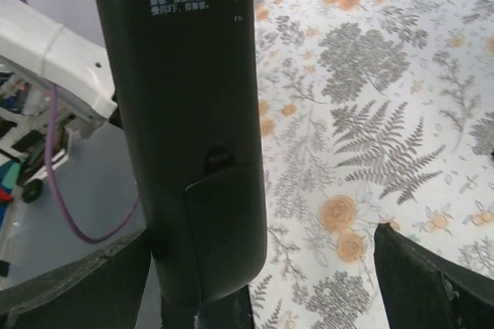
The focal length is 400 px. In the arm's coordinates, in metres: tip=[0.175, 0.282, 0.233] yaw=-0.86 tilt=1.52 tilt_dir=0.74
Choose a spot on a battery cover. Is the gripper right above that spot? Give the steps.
Battery cover: at (226, 231)
Spot straight below the gripper: (262, 236)
Gap right in the image ≈ -0.005 m
Gap up in the image ≈ -0.005 m
Image right, in the arm's axes = (cos(yaw), sin(yaw)) = (cos(-0.86), sin(-0.86)) = (0.652, -0.758)
Image up, in the arm's axes = (-sin(yaw), cos(yaw)) = (0.758, 0.652)
Move = gap right * image right + gap up * image up = -0.005 * (0.652, -0.758) + (-0.005) * (0.758, 0.652) = (-0.007, 0.001) m
Target = tip + move = (0.175, 0.282) + (-0.007, 0.001) = (0.168, 0.283) m
Length of the move = sqrt((-0.007)^2 + 0.001^2) = 0.007 m
Lined up (within 0.02 m)? 0.007 < 0.02, so yes
